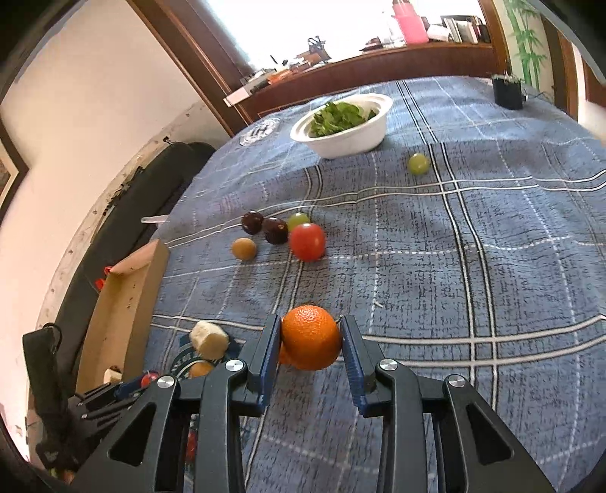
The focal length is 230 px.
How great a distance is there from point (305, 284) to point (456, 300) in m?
0.124

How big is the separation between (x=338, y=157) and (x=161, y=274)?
336mm

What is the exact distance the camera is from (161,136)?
114.8 centimetres

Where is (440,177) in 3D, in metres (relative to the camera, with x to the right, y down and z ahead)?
(0.136, -0.086, 0.203)

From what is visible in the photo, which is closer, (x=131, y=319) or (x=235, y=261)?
(x=235, y=261)

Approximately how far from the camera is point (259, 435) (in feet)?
0.445

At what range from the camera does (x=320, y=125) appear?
0.968ft

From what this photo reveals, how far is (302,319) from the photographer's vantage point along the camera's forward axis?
0.112 metres

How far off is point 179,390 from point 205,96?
1.571m

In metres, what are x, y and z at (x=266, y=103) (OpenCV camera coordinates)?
(-0.199, -0.730, 0.892)

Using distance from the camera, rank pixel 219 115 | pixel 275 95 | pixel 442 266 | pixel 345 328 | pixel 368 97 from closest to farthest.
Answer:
pixel 345 328 → pixel 442 266 → pixel 368 97 → pixel 275 95 → pixel 219 115

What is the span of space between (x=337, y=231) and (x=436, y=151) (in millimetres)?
150

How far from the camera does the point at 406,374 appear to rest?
0.071m

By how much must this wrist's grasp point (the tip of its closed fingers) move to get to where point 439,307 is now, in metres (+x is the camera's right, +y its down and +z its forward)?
(0.087, -0.005, 0.009)

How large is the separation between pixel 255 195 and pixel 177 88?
1.586 meters

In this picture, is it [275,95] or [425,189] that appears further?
[275,95]

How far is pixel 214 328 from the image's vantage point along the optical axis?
0.619 ft

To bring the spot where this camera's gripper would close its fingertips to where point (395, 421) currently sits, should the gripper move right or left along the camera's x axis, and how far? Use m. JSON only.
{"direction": "right", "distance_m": 0.023}

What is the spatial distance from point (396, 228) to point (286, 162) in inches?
9.89

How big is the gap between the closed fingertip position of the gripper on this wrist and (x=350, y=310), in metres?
0.048

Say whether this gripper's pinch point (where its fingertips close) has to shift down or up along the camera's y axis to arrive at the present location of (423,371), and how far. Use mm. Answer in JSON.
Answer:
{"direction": "down", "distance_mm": 31}

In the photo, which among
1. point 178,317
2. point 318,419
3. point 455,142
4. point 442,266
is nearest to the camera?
point 318,419

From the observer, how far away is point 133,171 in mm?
1066

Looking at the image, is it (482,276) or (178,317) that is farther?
(178,317)

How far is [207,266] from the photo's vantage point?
0.291m

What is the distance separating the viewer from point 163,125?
1.129 meters

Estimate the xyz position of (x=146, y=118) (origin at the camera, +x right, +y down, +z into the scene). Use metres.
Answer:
(-1.061, -0.927, 1.027)
